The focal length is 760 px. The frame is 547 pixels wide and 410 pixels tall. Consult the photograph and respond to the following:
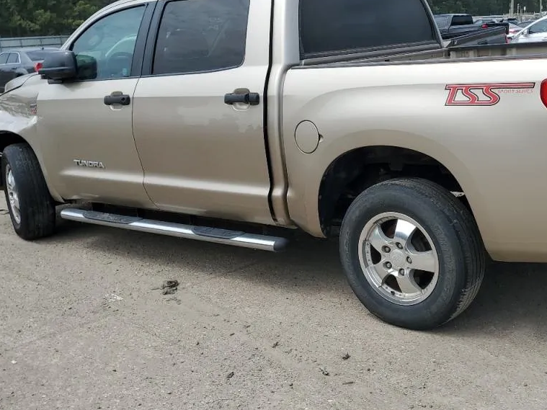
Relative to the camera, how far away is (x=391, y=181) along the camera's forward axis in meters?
4.09

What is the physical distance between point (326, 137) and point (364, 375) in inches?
51.5

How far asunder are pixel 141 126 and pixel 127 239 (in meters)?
1.60

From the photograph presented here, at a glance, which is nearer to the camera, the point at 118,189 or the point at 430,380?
the point at 430,380

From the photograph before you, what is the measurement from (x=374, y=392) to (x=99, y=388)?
4.48ft

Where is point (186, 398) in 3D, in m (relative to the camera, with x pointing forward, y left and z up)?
(3.68, 0.41, -0.92)

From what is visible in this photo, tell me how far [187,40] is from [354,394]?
2.64 metres

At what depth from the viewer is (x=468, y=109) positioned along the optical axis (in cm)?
359

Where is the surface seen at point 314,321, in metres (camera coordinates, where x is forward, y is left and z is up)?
(4.48, -0.24, -0.68)

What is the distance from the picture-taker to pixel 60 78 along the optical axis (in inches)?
226

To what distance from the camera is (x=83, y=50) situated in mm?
5846

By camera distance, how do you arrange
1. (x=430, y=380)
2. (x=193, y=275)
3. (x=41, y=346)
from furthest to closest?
1. (x=193, y=275)
2. (x=41, y=346)
3. (x=430, y=380)

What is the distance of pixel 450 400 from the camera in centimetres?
342

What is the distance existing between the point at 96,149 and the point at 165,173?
0.76 meters

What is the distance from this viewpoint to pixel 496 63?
3.46 m

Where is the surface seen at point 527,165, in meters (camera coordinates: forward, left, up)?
(3.46, -1.20, 0.19)

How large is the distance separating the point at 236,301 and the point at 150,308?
0.54m

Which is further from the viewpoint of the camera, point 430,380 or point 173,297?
point 173,297

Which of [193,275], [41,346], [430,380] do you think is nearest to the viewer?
[430,380]

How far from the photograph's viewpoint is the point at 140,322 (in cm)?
467

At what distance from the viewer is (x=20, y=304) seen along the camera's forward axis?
5162 mm

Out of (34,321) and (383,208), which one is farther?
(34,321)

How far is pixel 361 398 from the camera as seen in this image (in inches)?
139
